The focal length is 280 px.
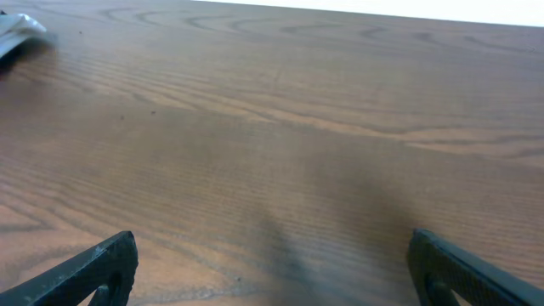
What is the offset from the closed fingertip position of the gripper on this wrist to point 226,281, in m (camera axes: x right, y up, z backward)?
(-0.032, -0.063, -0.113)

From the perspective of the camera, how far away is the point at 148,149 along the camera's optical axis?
0.989ft

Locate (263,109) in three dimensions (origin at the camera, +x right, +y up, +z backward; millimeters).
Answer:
(-8, 53, -341)

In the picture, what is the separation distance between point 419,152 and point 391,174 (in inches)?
1.85

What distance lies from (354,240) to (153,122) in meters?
0.26

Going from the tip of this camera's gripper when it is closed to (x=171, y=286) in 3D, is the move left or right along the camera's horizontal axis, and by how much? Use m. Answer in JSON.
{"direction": "left", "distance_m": 0.074}

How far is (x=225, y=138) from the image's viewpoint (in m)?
0.31

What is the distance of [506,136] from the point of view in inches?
11.75

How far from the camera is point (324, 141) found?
0.30 m

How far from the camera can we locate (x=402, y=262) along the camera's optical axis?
0.701 ft

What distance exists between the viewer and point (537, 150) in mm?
284

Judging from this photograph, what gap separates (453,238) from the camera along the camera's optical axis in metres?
0.23

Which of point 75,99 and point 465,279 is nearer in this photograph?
point 465,279

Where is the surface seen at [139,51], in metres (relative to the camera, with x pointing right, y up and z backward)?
(-0.211, 0.164, -0.446)

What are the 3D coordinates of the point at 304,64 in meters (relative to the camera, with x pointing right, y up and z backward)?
(0.052, 0.129, -0.405)

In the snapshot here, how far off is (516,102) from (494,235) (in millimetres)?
208

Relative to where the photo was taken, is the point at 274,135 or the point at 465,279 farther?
the point at 274,135

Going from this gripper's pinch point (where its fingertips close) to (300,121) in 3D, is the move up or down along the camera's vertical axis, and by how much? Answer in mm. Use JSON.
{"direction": "up", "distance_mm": 70}

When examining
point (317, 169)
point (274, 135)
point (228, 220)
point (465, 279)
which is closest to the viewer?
point (465, 279)

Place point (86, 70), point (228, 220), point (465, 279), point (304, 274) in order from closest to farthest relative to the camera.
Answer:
1. point (465, 279)
2. point (304, 274)
3. point (228, 220)
4. point (86, 70)

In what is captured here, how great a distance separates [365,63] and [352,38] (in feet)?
0.25

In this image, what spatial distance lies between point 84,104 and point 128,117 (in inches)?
2.89

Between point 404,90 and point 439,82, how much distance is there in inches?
2.12

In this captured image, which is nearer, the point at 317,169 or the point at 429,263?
the point at 429,263

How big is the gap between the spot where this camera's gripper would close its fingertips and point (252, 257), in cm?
13.5

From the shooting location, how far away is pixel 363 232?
231 mm

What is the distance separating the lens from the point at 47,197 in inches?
10.36
